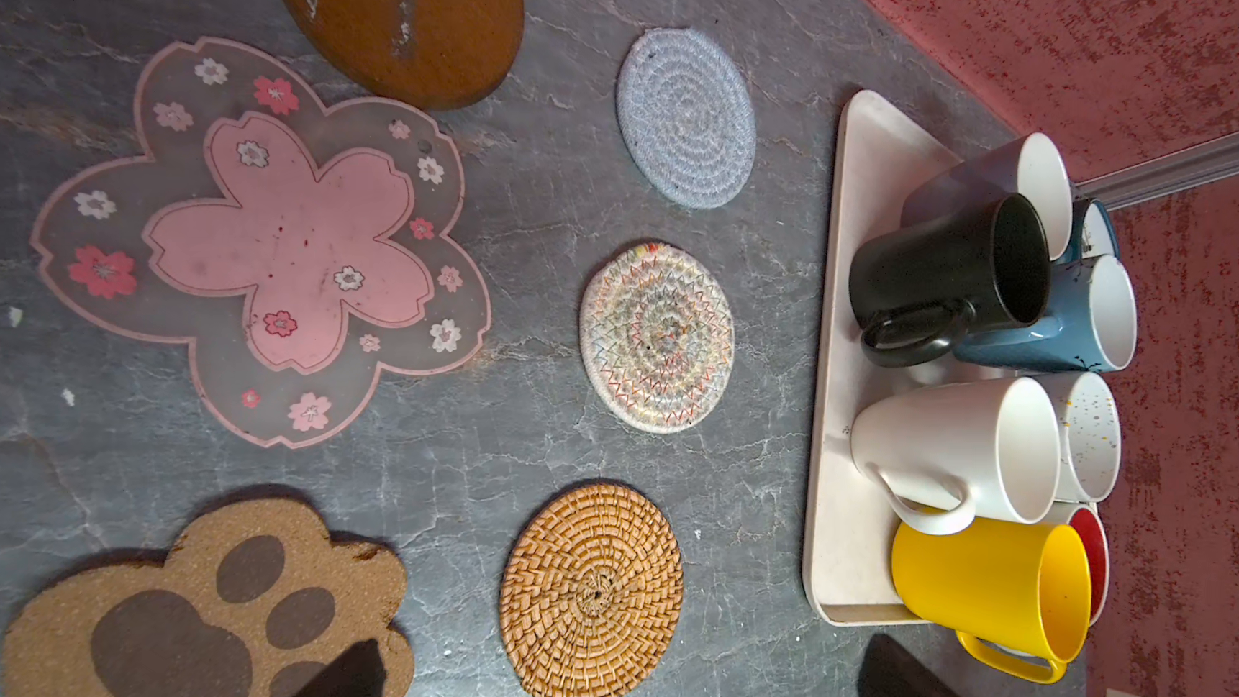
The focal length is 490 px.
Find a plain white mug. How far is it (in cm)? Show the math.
Pixel: (955, 449)
Endpoints: (947, 384), (967, 526)
Apparent size = sqrt((967 - 947)^2 + (526 - 384)^2) = 143 px
Real size: about 8.6 cm
Distance = focal length * real size / apparent size = 490 * 8.6 / 143 = 29.5 cm
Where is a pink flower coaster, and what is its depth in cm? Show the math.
Pixel: (264, 245)
Endpoints: (191, 365), (394, 101)
Apparent size = sqrt((394 - 191)^2 + (365 - 101)^2) = 333 px
Real size: about 13.7 cm
Distance = focal length * real size / apparent size = 490 * 13.7 / 333 = 20.2 cm
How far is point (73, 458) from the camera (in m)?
0.17
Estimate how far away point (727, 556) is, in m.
0.31
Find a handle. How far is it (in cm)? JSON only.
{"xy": [1027, 671], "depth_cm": 35.2}
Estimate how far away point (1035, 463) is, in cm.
31.6
